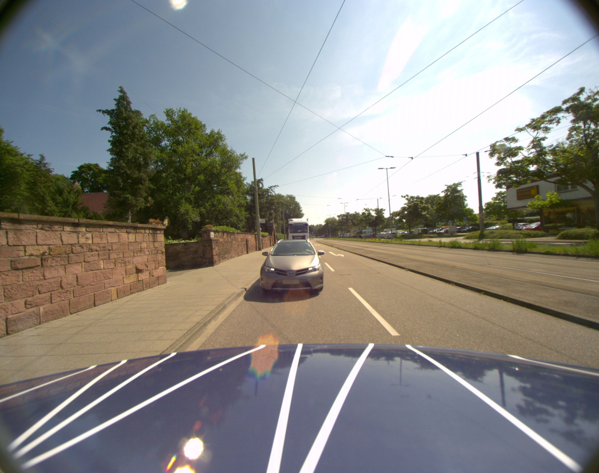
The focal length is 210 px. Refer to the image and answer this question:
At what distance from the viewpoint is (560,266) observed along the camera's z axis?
778cm

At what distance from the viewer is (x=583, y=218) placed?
906 inches

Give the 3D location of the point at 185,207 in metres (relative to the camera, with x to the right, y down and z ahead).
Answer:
(-12.58, -3.43, 23.00)

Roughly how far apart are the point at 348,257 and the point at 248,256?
846 cm

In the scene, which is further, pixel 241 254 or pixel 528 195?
pixel 528 195

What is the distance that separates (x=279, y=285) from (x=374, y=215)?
204ft

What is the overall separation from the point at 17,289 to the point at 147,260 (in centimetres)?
295

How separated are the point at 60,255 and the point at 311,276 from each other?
5.22 meters

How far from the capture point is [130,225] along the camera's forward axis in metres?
13.1

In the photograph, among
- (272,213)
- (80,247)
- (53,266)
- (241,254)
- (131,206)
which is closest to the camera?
(53,266)

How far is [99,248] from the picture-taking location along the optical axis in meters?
4.93

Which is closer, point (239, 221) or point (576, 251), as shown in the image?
point (576, 251)

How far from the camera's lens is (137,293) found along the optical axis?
5.95 metres

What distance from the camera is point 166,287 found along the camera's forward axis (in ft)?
23.7

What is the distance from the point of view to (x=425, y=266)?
9558 millimetres

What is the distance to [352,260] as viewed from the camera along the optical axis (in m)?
13.9

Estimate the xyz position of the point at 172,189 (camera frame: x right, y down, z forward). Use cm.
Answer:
(-1509, -575, 2479)

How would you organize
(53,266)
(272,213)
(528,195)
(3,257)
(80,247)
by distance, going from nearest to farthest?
(3,257)
(53,266)
(80,247)
(528,195)
(272,213)

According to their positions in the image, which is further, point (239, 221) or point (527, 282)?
point (239, 221)

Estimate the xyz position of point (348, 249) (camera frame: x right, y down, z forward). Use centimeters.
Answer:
(518, 112, 2279)

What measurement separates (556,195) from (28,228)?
38.8 m

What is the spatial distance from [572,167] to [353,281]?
20646mm

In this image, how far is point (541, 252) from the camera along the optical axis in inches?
393
